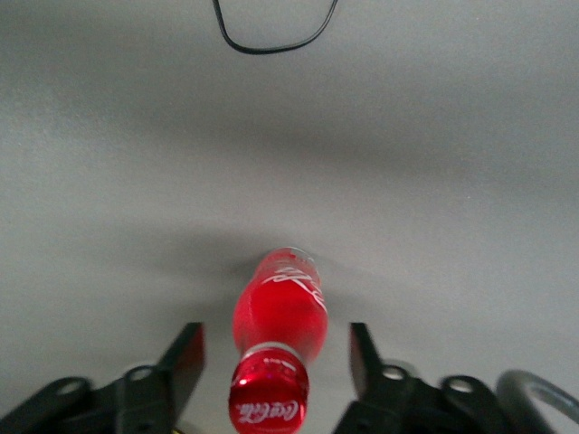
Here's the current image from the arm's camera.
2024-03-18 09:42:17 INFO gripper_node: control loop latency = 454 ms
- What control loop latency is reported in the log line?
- 454 ms
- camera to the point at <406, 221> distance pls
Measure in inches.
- ~11.3 inches
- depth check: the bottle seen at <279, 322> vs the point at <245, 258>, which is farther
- the point at <245, 258>
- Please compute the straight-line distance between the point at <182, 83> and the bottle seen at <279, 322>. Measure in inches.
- ~8.6 inches
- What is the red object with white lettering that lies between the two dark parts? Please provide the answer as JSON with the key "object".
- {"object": "bottle"}
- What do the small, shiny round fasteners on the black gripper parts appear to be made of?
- Metal
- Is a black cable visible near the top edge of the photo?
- Yes, it is.
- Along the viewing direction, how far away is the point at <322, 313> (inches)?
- ~6.6 inches
